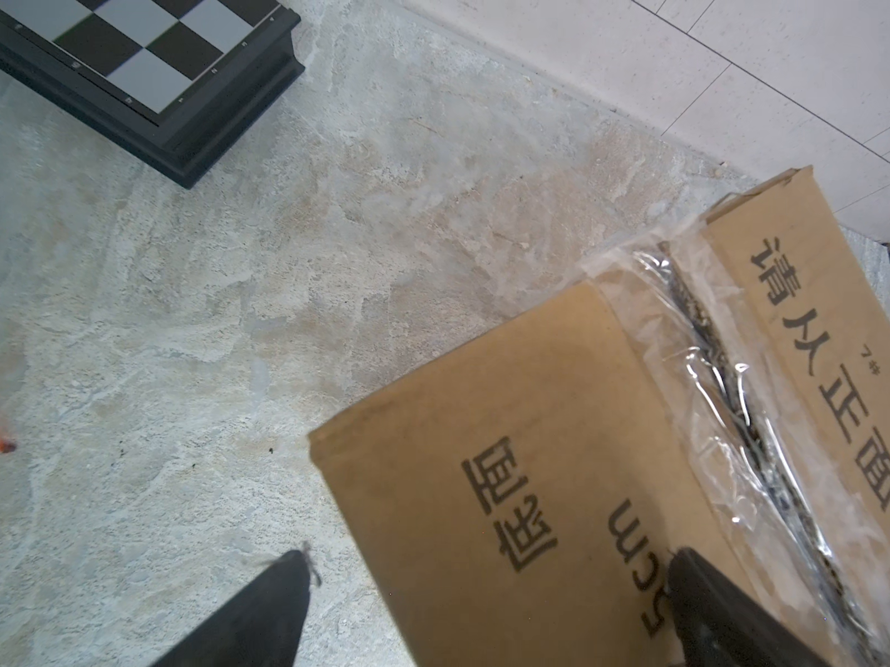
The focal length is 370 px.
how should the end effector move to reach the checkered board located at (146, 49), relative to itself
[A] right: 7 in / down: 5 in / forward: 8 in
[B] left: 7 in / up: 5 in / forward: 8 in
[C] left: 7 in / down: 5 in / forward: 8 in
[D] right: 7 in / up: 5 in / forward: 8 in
B

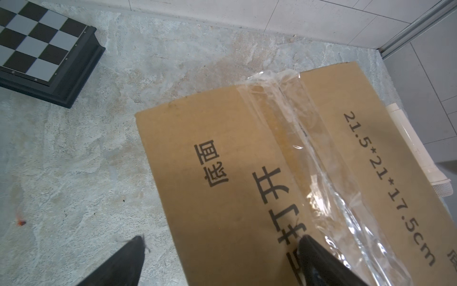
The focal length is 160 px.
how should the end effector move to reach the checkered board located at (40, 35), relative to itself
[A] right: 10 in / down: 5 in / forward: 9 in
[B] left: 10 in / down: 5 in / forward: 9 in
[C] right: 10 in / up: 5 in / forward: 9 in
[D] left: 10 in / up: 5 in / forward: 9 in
D

